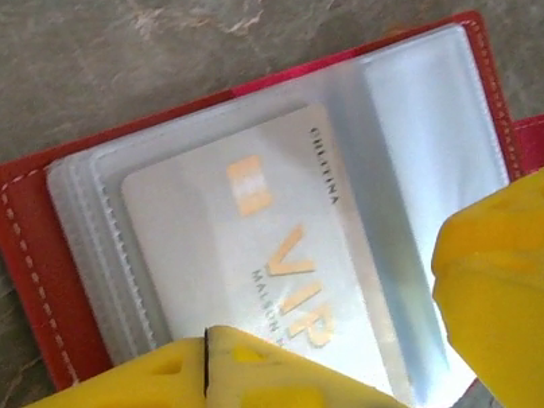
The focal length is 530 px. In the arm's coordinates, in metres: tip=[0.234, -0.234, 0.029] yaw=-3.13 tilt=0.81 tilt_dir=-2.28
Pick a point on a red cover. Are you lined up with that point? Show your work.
Red cover: pixel (16, 199)
Going straight down, the gripper lands at: (162, 339)
Error right in the image ~ -0.031 m
Error up in the image ~ 0.027 m
Image right, in the arm's axes = (cos(yaw), sin(yaw)) = (cos(-3.13), sin(-3.13)) = (-1.000, -0.012)
Image up, in the arm's axes = (-sin(yaw), cos(yaw)) = (0.012, -1.000)
Move = error right * image right + error up * image up = -0.031 * (-1.000, -0.012) + 0.027 * (0.012, -1.000) = (0.031, -0.027) m
New position = tip + move = (0.234, -0.234) + (0.031, -0.027) = (0.265, -0.261) m
Length of the move = sqrt(0.031**2 + (-0.027)**2) = 0.041 m
Lined up (within 0.02 m)? 0.041 >= 0.02, so no
